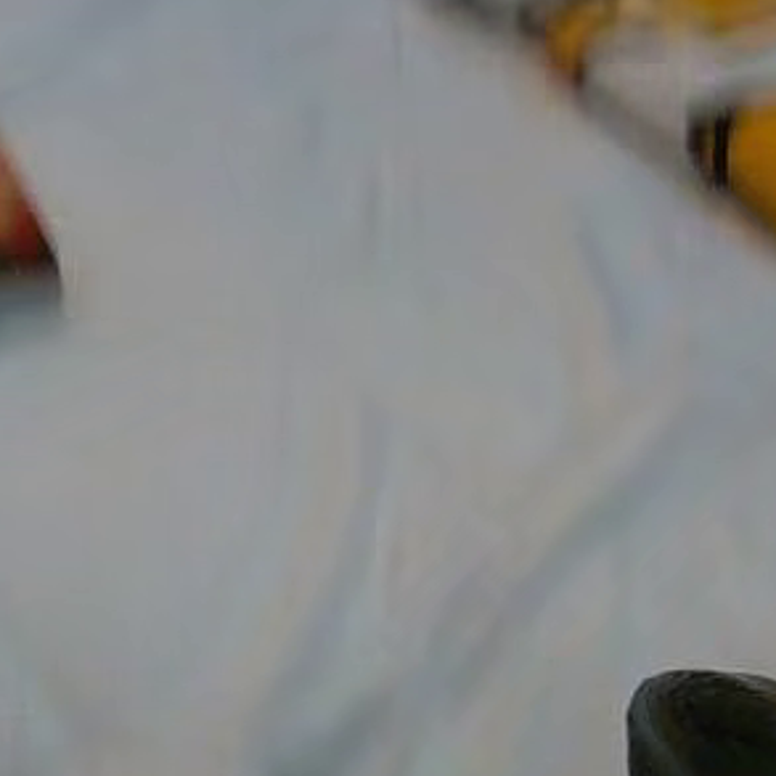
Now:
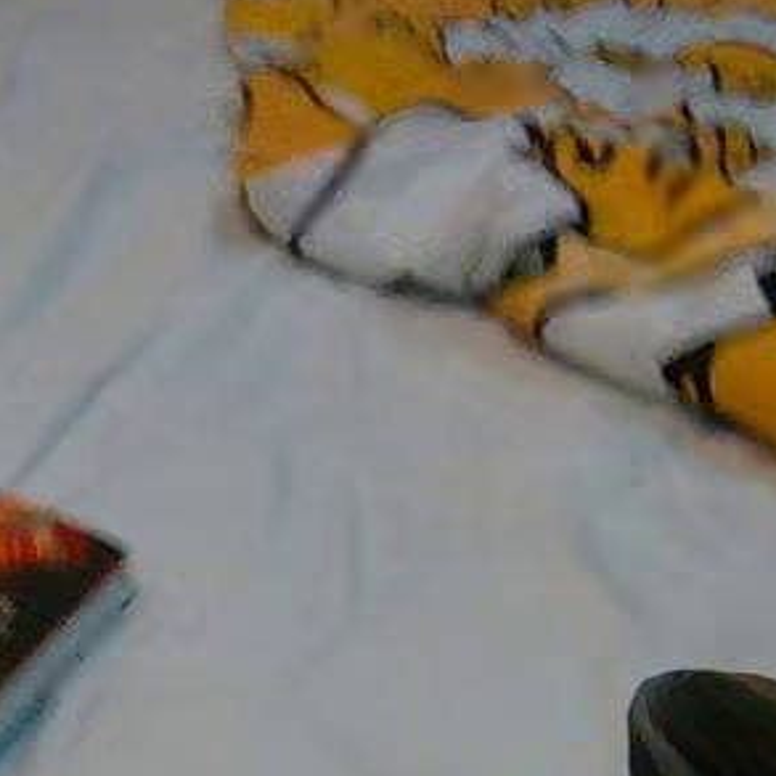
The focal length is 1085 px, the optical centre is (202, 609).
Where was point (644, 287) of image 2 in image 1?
[694, 41]
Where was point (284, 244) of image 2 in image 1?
out of view
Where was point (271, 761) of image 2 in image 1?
[268, 353]
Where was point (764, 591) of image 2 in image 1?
[728, 328]
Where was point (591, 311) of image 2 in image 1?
[638, 53]
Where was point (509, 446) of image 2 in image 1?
[531, 156]
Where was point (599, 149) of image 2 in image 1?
out of view
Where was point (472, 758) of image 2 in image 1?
[449, 393]
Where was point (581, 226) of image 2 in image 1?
out of view
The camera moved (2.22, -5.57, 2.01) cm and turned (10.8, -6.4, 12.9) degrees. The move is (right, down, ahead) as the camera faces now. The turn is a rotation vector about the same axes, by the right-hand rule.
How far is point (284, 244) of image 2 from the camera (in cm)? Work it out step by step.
Match in image 1: out of view, so can't triangulate
Depth ≈ 49.2 cm
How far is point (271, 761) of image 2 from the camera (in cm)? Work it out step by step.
Match in image 1: (268, 353)
Lens distortion: small
Corrected for the turn = (268, 353) rotated by (-10.8, 6.4, -12.9) degrees = (351, 538)
Disparity in y = 538 − 761 = -223 px
Pixels from centre = 538 − 609 = -71 px
Depth = (focal length × move down − pixels from centre × move ahead) / disparity = (1085 × (-5.57) − (-71) × 2.01) / (-223) = (-6043.45 − (-142.71)) / (-223) = -5900.74 / (-223) = 26.5 cm
